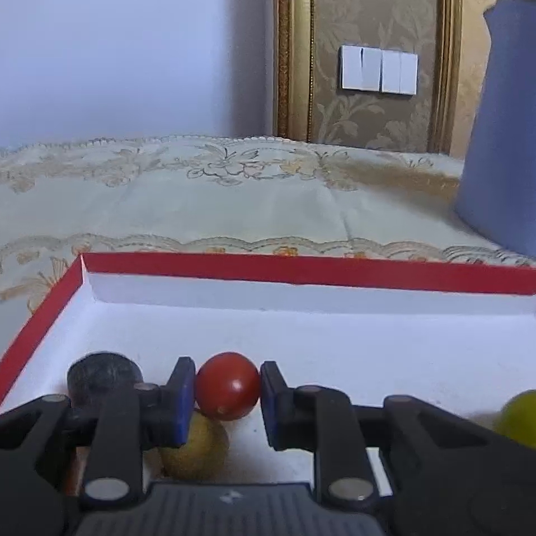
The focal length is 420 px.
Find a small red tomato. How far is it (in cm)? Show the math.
Location: (227, 380)
Opposite edges: (227, 352), (227, 420)
Size in the image = 420 - 352 = 68 px
Physical size ~ 2.4 cm
Distance = focal length * physical size / size in the image = 420 * 2.4 / 68 = 14.8 cm
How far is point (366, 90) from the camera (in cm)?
75.2
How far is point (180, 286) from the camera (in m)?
0.24
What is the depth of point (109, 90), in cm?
79.8
